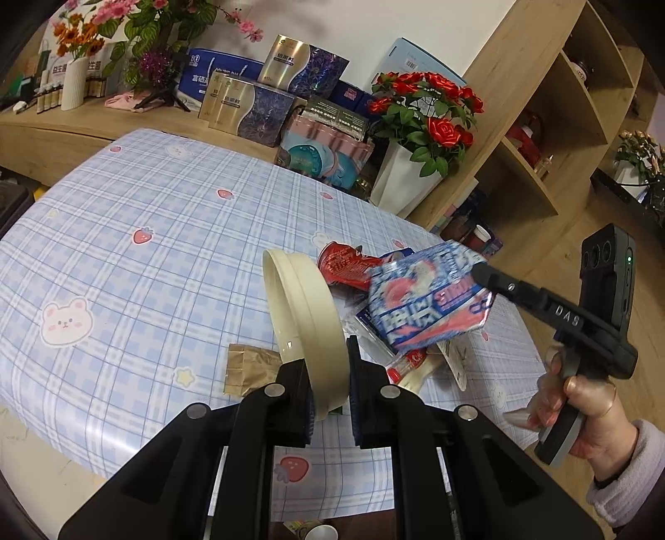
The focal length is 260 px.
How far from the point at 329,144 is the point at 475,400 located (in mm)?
570

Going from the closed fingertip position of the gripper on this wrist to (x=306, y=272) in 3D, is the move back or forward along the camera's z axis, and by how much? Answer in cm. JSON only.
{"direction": "back", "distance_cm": 3.5}

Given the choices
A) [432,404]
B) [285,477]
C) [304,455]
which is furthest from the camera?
[432,404]

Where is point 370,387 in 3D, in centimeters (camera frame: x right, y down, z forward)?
(1.3, 3.8, 8.1)

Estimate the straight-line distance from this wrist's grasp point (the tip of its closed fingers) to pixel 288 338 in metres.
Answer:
0.042

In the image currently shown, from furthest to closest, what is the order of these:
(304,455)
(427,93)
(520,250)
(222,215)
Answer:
(520,250) > (427,93) > (222,215) > (304,455)

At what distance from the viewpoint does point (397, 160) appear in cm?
57.5

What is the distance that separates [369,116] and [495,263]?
0.704m

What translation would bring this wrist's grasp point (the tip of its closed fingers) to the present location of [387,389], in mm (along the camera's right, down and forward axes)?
(19, 2, -54)

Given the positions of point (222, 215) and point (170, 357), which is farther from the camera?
point (222, 215)

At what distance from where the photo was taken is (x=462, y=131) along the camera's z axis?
51.8 centimetres

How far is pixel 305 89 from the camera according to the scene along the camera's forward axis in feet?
1.870

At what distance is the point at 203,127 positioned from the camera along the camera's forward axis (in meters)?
0.575

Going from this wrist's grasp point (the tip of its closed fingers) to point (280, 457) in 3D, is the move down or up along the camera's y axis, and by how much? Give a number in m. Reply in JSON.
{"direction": "down", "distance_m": 0.115}

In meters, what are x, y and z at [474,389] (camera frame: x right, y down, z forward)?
(0.230, 0.180, 0.334)

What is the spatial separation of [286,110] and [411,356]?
0.650 m

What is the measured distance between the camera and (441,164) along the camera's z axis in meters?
0.485

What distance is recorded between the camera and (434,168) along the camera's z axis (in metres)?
0.486

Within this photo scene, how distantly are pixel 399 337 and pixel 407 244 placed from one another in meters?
0.358

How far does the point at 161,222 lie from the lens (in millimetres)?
269

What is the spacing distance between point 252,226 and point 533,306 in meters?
0.342

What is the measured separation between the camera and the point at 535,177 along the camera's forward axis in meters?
0.519

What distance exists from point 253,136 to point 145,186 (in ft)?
1.397

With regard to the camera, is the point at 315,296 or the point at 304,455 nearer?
the point at 315,296

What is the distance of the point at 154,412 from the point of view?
14.3 centimetres

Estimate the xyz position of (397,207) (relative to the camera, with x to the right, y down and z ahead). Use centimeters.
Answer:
(18.0, -18.5, 65.3)

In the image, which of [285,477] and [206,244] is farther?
[206,244]
